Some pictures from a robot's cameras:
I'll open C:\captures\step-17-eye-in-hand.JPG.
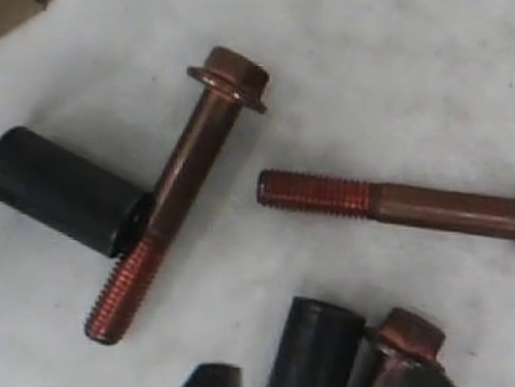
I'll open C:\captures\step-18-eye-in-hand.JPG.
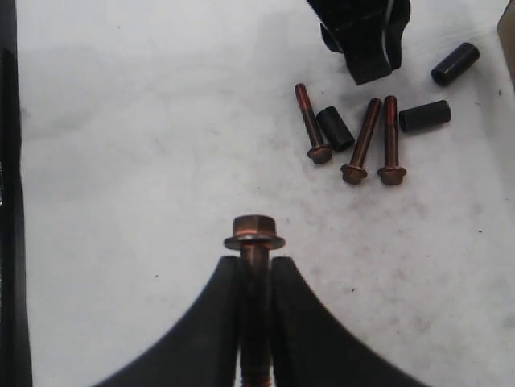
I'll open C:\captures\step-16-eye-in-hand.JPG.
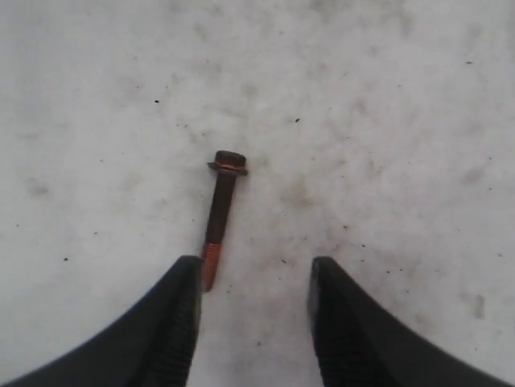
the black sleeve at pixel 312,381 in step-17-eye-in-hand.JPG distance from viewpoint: 180 millimetres.
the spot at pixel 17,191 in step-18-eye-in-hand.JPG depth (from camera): 362 millimetres.
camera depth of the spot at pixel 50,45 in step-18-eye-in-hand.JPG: 409 millimetres.
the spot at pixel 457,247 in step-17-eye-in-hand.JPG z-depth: 192 millimetres.
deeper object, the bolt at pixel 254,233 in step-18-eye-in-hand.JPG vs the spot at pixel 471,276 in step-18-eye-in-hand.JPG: The spot at pixel 471,276 in step-18-eye-in-hand.JPG.
